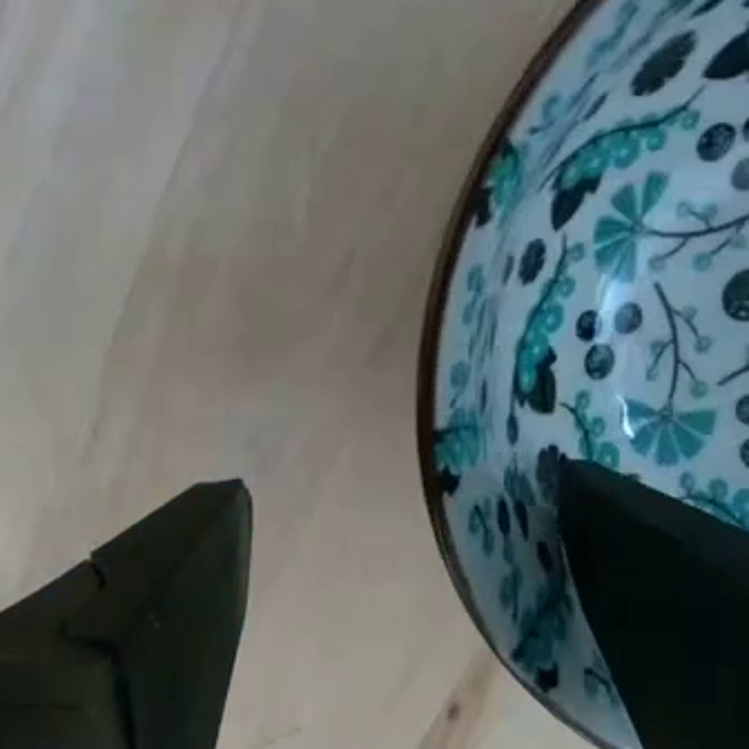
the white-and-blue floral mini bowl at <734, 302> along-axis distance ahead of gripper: 0.9in
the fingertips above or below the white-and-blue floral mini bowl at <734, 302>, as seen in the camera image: below
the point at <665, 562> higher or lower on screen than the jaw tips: lower
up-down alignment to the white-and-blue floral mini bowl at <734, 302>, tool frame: up 0.9in
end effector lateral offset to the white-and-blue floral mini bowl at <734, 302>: right 2.3in
